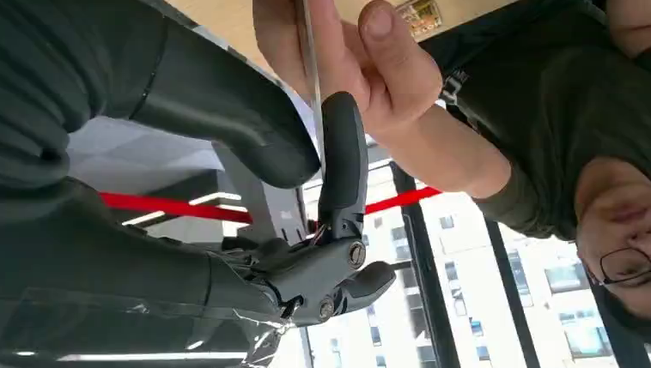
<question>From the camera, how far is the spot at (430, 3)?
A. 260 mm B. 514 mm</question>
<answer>B</answer>
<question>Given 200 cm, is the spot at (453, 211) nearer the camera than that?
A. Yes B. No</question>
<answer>B</answer>
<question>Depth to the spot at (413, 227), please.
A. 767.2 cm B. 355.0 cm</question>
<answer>B</answer>
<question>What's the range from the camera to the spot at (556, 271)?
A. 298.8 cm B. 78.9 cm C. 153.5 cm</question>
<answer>A</answer>
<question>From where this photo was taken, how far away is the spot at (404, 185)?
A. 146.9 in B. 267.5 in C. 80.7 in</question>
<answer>A</answer>
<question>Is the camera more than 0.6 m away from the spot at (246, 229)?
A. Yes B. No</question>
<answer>A</answer>
